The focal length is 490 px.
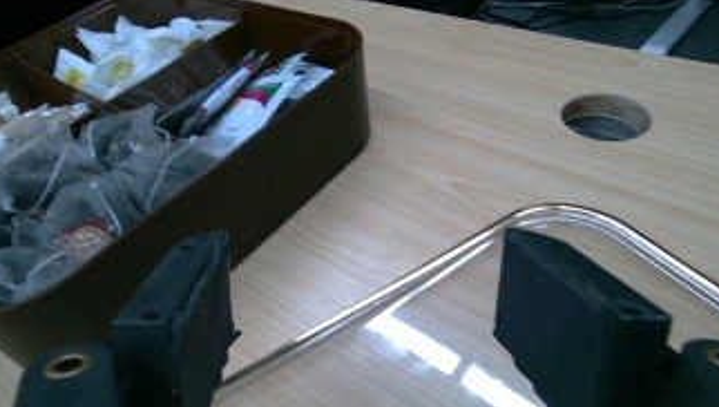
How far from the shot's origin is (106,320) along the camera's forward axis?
0.648 ft

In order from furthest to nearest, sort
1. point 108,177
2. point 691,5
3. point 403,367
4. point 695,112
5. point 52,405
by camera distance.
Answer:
1. point 691,5
2. point 695,112
3. point 108,177
4. point 403,367
5. point 52,405

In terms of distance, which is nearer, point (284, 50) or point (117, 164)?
point (117, 164)

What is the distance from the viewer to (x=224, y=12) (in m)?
0.366

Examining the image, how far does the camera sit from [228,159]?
222mm

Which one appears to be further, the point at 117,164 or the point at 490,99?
the point at 490,99

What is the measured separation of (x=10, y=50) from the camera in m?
0.343

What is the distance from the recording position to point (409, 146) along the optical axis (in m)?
0.313

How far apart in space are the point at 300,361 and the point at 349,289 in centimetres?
4.3

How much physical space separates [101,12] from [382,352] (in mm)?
359

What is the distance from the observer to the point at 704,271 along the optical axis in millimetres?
228

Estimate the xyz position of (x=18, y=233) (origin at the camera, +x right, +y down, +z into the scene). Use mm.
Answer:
(-163, 14, 218)

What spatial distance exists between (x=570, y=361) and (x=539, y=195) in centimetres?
20.6

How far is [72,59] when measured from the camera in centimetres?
34.9

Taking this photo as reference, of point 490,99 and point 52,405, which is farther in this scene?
point 490,99

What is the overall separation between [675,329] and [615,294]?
16.8 cm

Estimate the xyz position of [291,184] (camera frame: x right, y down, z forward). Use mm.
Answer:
(-38, -10, 266)

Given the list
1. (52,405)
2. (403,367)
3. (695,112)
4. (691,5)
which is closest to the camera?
(52,405)

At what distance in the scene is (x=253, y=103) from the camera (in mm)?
282

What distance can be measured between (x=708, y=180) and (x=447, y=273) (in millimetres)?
151

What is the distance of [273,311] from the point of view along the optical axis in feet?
0.763

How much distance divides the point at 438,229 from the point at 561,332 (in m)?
0.182

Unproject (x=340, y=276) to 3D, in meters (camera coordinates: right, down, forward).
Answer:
(-0.010, 0.037, 0.245)
